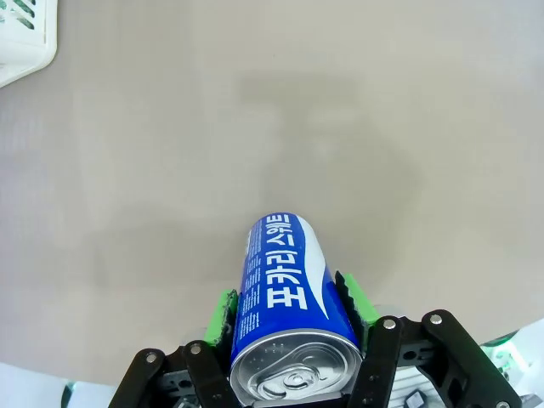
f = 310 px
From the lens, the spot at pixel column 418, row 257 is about 24 centimetres away.
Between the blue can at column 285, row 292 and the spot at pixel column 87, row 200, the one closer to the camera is the blue can at column 285, row 292.
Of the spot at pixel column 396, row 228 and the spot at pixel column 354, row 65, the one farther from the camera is the spot at pixel column 396, row 228.
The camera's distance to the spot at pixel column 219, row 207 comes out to 22 centimetres.
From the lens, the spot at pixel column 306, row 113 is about 20 centimetres away.
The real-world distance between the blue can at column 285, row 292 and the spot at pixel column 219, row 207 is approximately 12 centimetres.
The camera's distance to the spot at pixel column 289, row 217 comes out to 20 centimetres.
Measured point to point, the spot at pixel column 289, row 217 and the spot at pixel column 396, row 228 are 9 centimetres apart.
